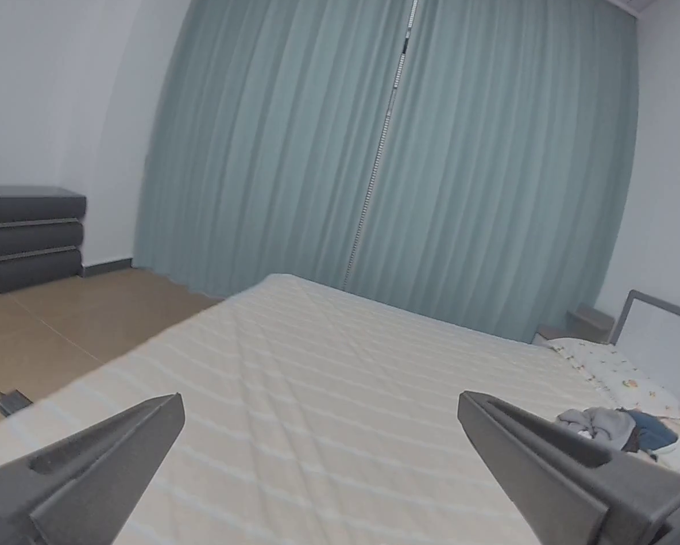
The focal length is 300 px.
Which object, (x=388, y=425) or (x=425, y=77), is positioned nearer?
(x=388, y=425)

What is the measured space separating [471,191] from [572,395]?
1183 mm

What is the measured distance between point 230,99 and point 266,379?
6.031 ft

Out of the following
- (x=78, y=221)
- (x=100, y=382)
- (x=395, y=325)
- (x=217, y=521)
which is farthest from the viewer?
(x=78, y=221)

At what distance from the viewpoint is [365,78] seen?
5.201 feet

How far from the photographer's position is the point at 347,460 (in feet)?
1.646

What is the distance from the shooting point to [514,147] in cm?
155.6

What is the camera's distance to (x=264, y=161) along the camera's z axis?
1764 millimetres

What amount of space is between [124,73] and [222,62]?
0.672 metres

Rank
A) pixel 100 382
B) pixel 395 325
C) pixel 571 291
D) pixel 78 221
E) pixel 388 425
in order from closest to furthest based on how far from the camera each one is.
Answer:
pixel 100 382
pixel 388 425
pixel 395 325
pixel 78 221
pixel 571 291

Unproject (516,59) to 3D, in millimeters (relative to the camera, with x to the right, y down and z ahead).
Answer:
(1123, -1290, 1439)

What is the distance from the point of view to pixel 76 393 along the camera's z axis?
0.399 metres

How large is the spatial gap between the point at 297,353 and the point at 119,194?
6.112 ft

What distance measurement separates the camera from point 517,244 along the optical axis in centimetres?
165.4

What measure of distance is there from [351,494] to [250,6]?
256.5 cm

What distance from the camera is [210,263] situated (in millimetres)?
1952

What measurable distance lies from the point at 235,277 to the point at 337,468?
1.653 metres

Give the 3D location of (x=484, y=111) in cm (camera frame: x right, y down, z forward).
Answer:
(87.4, -93.9, 153.8)

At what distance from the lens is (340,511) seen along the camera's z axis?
0.391 m

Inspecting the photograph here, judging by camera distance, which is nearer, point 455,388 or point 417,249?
point 455,388

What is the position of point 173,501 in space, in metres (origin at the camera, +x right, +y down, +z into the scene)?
(-0.221, 0.319, 0.315)

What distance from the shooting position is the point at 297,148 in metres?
1.724

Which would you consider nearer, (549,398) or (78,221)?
(549,398)
